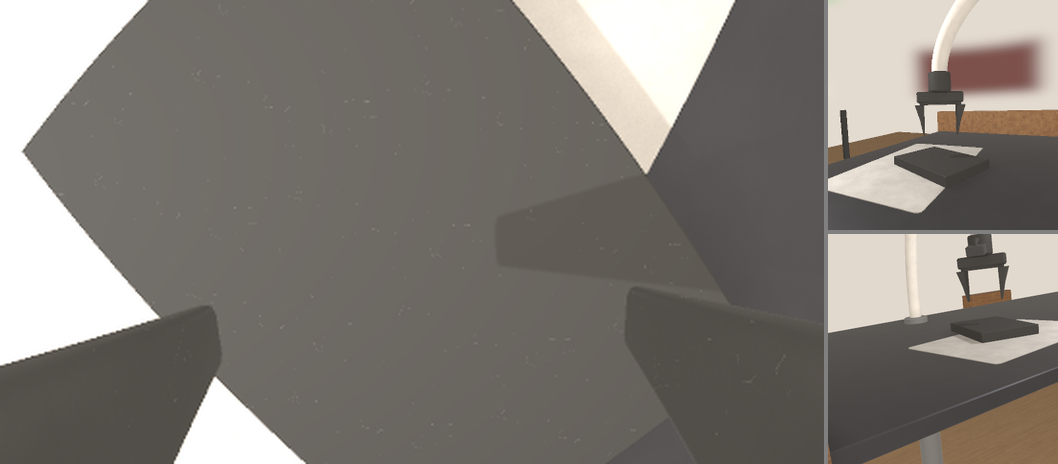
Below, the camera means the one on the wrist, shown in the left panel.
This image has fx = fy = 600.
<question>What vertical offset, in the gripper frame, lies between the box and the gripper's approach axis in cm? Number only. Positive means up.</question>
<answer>+1.6</answer>
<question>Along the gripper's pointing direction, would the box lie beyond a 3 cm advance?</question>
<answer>Yes</answer>
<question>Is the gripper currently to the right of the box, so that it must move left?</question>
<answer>Yes</answer>
